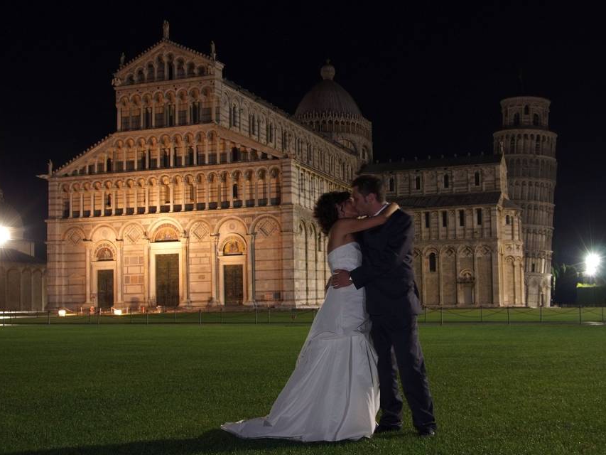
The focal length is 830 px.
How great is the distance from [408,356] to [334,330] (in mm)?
842

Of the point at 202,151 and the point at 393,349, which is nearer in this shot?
the point at 393,349

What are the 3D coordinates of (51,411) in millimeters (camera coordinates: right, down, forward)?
(-3222, 2353, 10631)

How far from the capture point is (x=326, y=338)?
913cm

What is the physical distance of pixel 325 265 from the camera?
228 feet

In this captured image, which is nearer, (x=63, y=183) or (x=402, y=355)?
(x=402, y=355)

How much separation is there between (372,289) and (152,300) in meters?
57.0

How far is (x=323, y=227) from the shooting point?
9618 mm

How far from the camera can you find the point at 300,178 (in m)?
63.5

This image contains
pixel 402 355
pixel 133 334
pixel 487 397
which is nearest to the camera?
pixel 402 355

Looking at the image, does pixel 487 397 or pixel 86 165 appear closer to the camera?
pixel 487 397

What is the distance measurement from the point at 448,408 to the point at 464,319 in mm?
34274

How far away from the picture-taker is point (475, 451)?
7759 mm

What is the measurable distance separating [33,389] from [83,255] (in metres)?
55.7

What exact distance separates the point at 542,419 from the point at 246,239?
53.7 m

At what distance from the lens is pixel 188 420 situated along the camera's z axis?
977 centimetres

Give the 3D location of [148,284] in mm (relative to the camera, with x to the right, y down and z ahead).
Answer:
(-12108, 4471, 64901)

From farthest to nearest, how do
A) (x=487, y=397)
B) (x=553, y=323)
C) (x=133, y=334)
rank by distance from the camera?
(x=553, y=323)
(x=133, y=334)
(x=487, y=397)

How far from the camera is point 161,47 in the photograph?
65092mm

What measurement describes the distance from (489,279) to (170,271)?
31796 mm

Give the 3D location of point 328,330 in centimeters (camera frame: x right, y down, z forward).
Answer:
(28, 112, 910)

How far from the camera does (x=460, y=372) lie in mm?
14579

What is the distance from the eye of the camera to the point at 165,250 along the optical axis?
6497 centimetres
